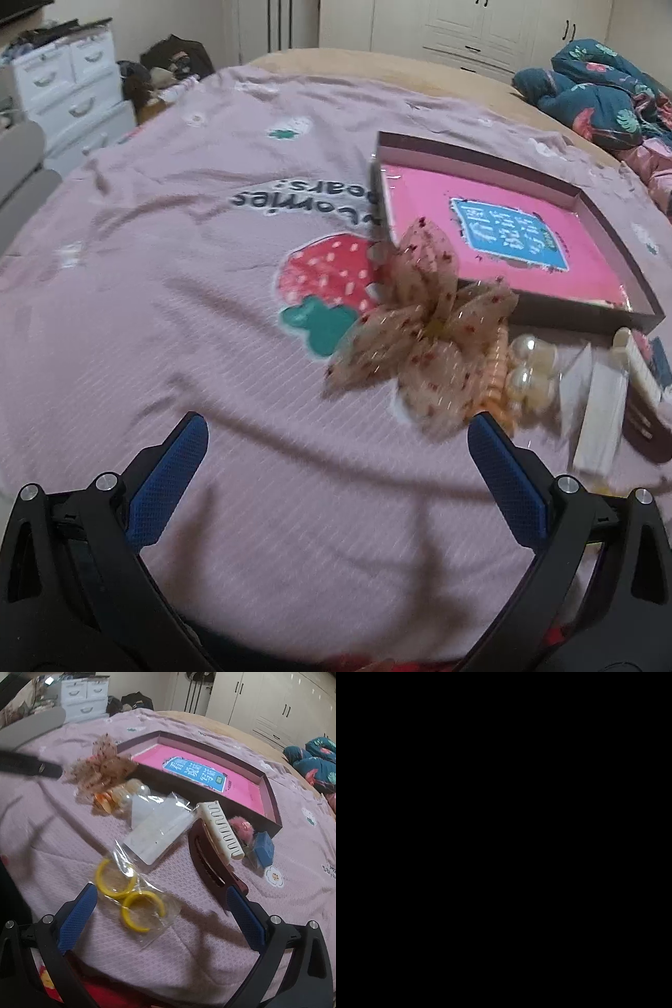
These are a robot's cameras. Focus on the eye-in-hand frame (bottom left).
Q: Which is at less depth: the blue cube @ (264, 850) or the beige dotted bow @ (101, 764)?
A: blue cube
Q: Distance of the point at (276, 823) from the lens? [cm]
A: 18.9
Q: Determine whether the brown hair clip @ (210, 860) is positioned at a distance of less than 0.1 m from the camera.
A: no
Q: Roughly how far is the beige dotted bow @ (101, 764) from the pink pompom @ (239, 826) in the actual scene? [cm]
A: 20.8
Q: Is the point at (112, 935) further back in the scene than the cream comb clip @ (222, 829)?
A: no
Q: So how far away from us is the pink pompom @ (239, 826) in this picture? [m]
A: 0.180
